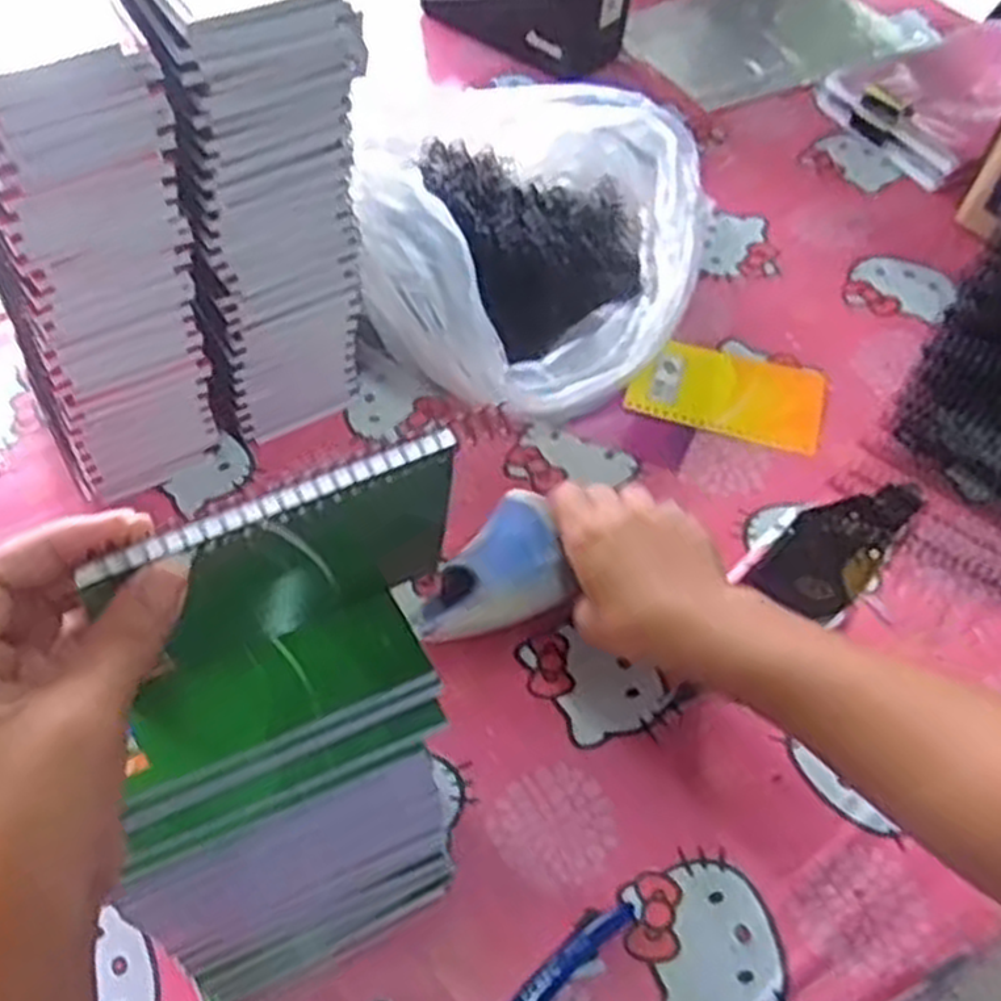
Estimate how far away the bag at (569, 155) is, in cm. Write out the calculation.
Endpoints: (359, 248), (705, 248)
True size ≈ 25.2 cm
Size in pixels = 705 − 359 = 346 px
Focal length ≈ 1010 px
Distance = focal length × true size / size in pixels = 1010 × 25.2 / 346 = 73.6 cm
